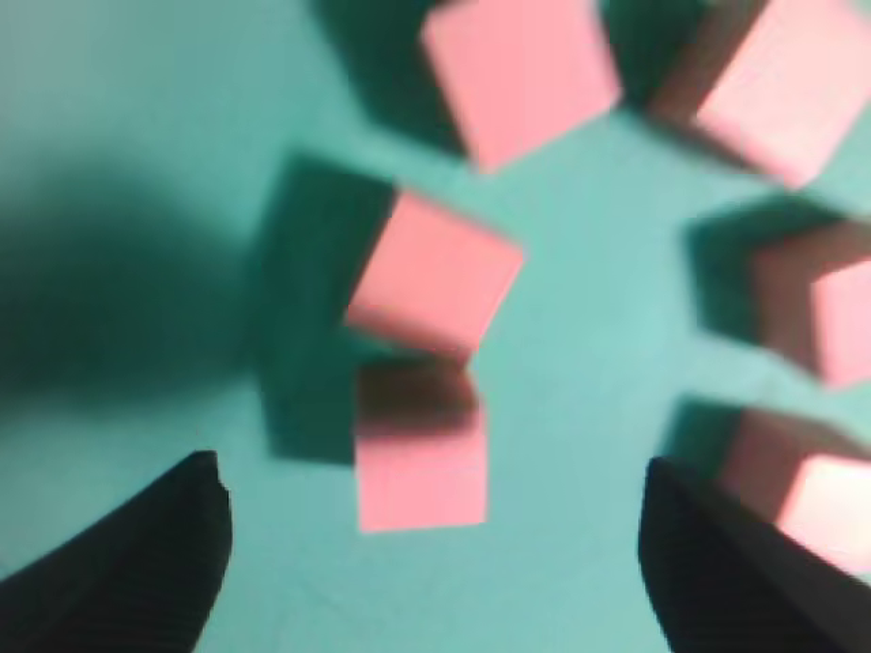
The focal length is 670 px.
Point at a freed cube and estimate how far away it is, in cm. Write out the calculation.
Position in the image: (440, 272)
Edges: (404, 345), (465, 220)
Size in pixels = √((465 − 404)² + (345 − 220)²) = 139 px
Actual size ≈ 3.0 cm
Depth = focal length × actual size / size in pixels = 670 × 3.0 / 139 = 14.5 cm
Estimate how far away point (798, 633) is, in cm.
7.2
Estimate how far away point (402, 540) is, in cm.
19.3
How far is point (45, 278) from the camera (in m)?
0.16
